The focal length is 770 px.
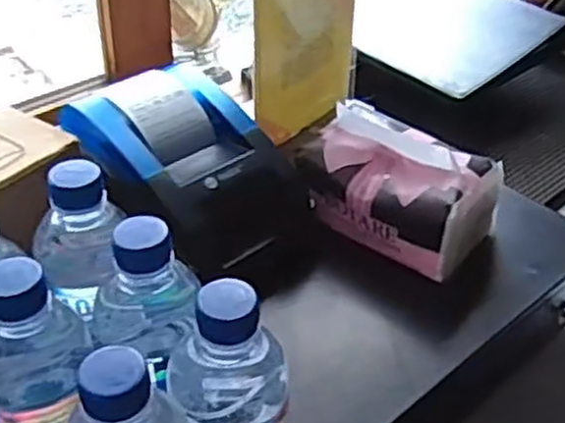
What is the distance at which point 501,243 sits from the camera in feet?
2.016

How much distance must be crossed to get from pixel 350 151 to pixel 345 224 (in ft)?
0.189

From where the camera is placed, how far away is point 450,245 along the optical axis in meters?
0.556

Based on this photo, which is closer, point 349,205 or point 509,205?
point 349,205

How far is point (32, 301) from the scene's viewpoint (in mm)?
402

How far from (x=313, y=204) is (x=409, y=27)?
1.614 ft

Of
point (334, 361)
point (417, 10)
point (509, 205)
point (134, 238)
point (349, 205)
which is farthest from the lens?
point (417, 10)

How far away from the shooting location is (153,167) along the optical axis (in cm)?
54.4

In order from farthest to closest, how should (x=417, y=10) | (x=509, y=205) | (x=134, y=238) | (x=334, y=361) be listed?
(x=417, y=10)
(x=509, y=205)
(x=334, y=361)
(x=134, y=238)

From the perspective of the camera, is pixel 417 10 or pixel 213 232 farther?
pixel 417 10

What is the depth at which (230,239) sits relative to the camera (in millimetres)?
555

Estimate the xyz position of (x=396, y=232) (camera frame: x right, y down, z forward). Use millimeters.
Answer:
(85, 15, 574)

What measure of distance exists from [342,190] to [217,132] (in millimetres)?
107

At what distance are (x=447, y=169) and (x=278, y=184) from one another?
126 millimetres

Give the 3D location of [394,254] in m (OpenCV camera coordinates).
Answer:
(0.086, 0.033, 0.586)

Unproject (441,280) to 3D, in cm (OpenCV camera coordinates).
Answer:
(11.9, 5.1, 57.2)

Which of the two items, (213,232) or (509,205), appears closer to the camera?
(213,232)

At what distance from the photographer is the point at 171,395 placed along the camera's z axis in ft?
1.277

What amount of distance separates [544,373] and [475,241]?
0.122 m

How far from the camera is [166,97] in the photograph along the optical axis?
1.932 feet

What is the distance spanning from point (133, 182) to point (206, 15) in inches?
14.71

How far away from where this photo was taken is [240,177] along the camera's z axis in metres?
0.561

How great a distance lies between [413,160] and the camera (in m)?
0.575
